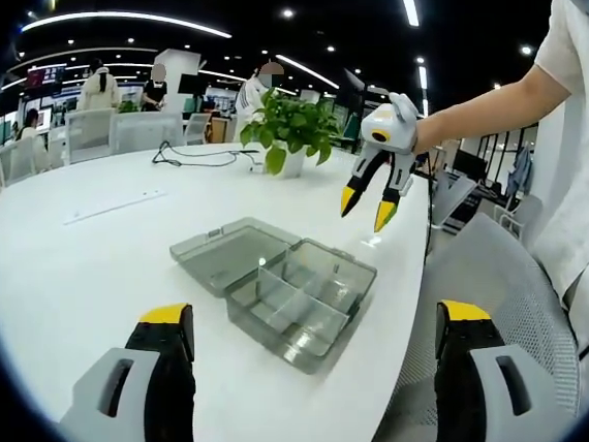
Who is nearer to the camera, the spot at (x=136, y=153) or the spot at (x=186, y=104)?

the spot at (x=136, y=153)

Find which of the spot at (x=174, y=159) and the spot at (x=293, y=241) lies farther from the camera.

the spot at (x=174, y=159)

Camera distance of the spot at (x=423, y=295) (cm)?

29.9cm

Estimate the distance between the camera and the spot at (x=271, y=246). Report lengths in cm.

32.3cm

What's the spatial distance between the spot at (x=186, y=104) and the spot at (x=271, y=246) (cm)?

381.4cm

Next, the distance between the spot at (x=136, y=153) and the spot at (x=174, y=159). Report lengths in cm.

26.7cm

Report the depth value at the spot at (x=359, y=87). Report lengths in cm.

188.5cm

